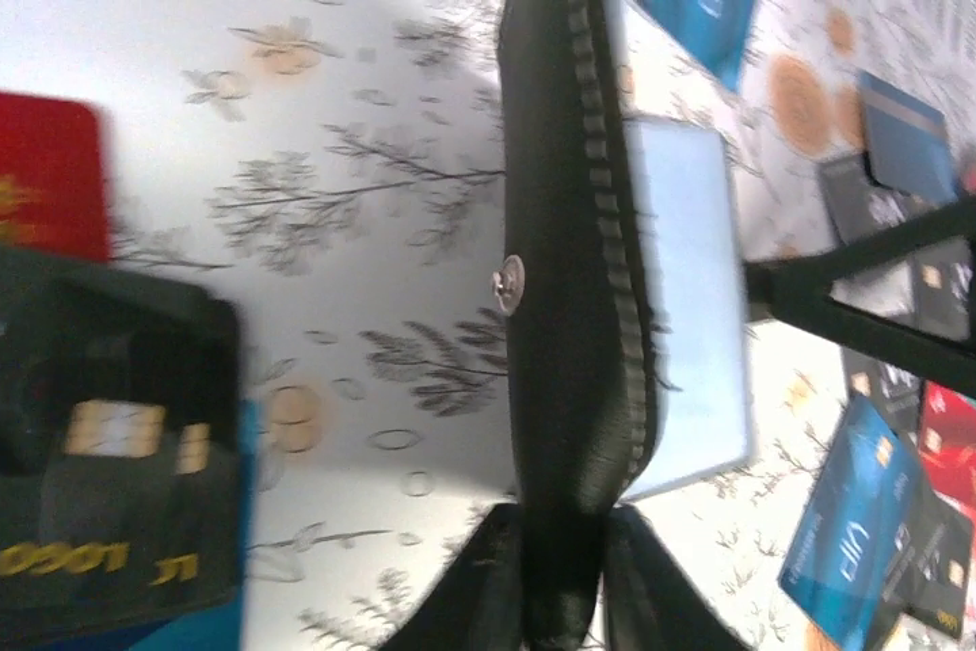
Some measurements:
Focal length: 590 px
If you reflected this image in a mirror held along its bottom edge, would the reflection show the propped-up red card @ (38, 132) to the right or left of the blue card @ (853, 525)?
A. left B. right
A
Would the propped-up red card @ (38, 132) need a longer hook than the blue card @ (853, 525) to pull it in to the camera?
A. no B. yes
A
If you moved straight from the lens to each object at the same pace, which trip, to the propped-up red card @ (38, 132) or the blue card @ (853, 525), would be slower?
A. the propped-up red card B. the blue card
B
Seen from the camera, does reaching the propped-up red card @ (38, 132) from its left put the hand between the blue card @ (853, 525) and the propped-up red card @ (38, 132)?
A. no B. yes
A
